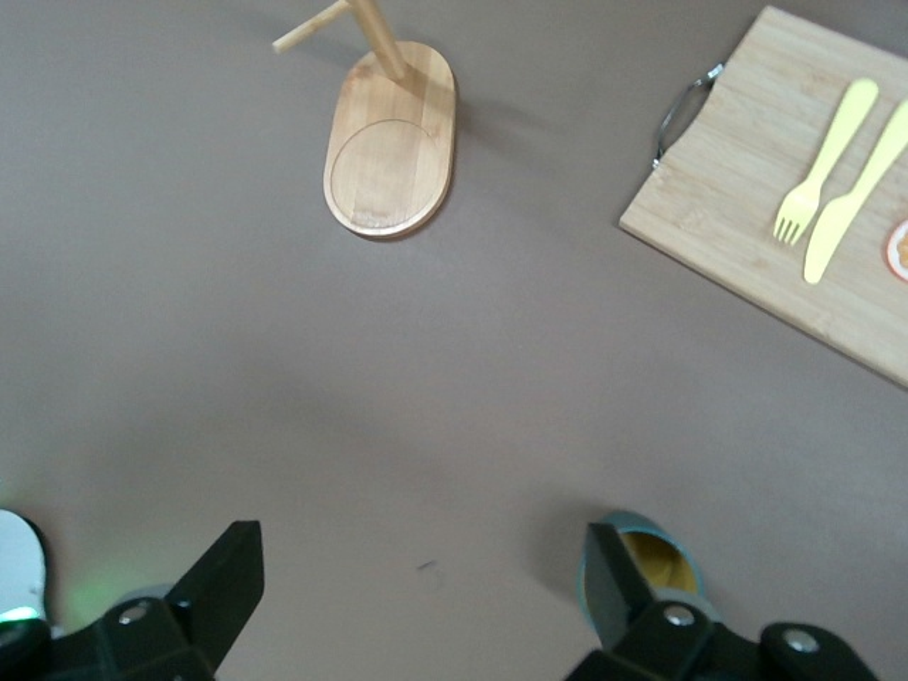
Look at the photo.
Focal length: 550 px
You're trying to reach the bamboo cutting board at <707, 205>. Move left or right?
Right.
From the tips of the fingers, how far forward along the approach axis is the bamboo cutting board at <707, 205> (cm)? A rough figure will do. Don't use digits.
Thirty-three centimetres.
